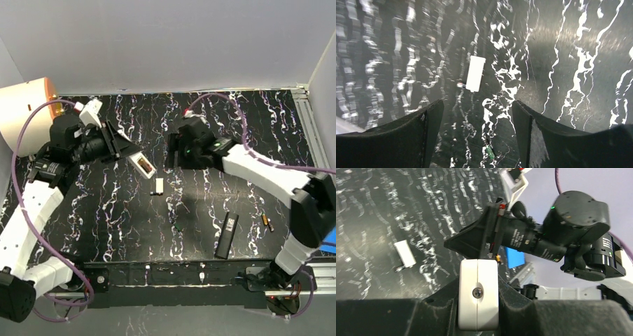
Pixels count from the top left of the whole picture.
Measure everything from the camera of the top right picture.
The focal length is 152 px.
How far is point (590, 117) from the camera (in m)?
0.232
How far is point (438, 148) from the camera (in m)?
0.364
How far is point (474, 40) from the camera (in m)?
0.267
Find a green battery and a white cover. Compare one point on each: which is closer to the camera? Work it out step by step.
Green battery: pixel (489, 151), depth ≈ 30.8 cm
White cover: pixel (476, 73), depth ≈ 27.7 cm
Compare the depths: 27.7 < 30.8
Closer: white cover
